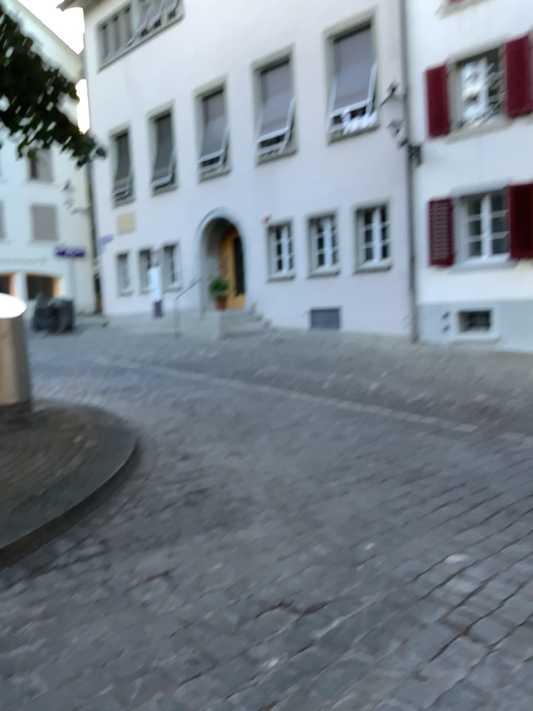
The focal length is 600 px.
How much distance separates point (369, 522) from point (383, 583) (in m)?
0.68

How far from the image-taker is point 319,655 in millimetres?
2100

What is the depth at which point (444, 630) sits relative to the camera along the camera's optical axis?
2254 millimetres

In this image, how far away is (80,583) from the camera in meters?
2.52

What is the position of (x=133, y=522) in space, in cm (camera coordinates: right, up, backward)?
(-69, -92, -314)

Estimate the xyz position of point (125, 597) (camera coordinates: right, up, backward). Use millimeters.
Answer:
(-570, -1012, -2428)

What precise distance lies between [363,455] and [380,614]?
2.24 m

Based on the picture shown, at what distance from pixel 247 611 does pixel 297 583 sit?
31cm

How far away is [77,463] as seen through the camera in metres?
3.85

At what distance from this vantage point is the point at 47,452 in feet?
13.6

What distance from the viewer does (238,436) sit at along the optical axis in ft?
16.3

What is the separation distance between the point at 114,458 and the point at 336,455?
163cm

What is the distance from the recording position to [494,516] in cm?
343

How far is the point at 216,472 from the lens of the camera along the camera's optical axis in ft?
13.2

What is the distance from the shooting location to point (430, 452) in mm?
4715

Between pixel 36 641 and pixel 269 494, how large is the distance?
1.73 meters

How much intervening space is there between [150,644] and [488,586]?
1.47m

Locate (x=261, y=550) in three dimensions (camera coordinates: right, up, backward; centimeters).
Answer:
(-2, -97, -288)
